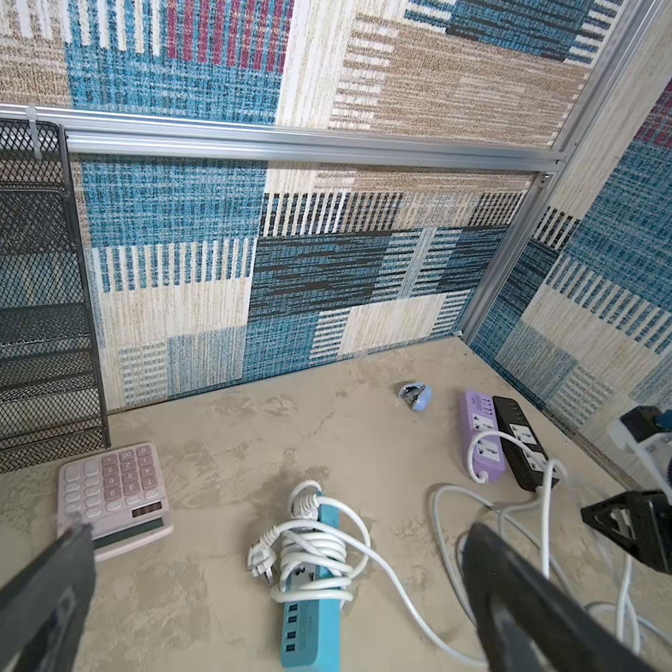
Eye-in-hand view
If a laser pointer's dot moved from the blue power strip to the calculator on a screen displaying this picture, would it travel left or right?

left

If the camera image were flipped horizontally, on which side of the calculator would the blue power strip appear, right or left?

left

